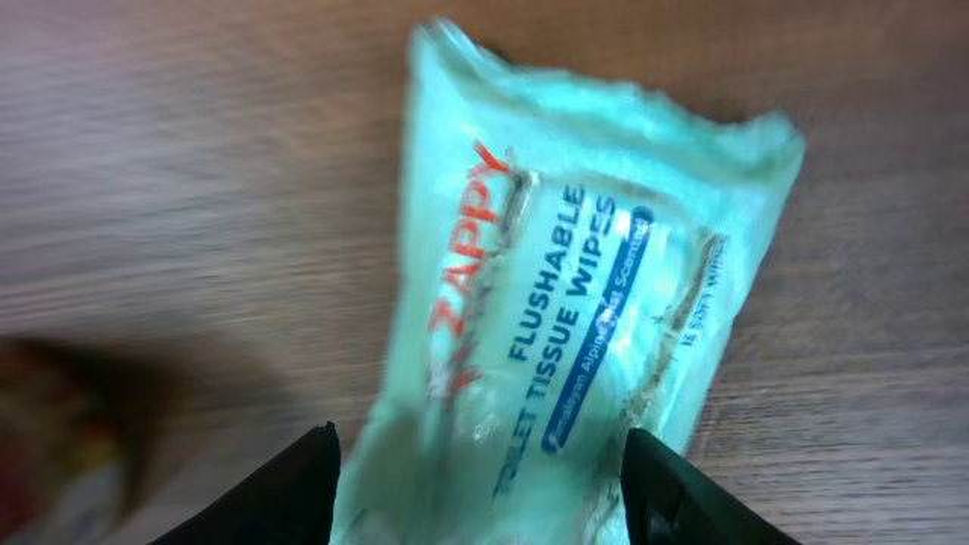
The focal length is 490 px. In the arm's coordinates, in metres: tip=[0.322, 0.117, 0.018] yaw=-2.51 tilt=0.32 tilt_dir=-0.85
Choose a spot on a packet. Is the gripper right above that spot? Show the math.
Packet: at (594, 203)
Where the gripper would land: (478, 452)
Error right in the image ≈ 0.020 m
Error up in the image ≈ 0.047 m
Image right, in the arm's axes = (cos(yaw), sin(yaw)) = (cos(-2.51), sin(-2.51)) = (-0.807, -0.590)
Image up, in the arm's axes = (-sin(yaw), cos(yaw)) = (0.590, -0.807)
Move = error right · image right + error up · image up = 0.020 · (-0.807, -0.590) + 0.047 · (0.590, -0.807) = (0.012, -0.050) m
Target = tip + move = (0.322, 0.117) + (0.012, -0.050) = (0.334, 0.067) m
Distance to move = √(0.012² + (-0.050)²) = 0.051 m
Lined up (within 0.02 m)? 0.051 ≥ 0.02, so no
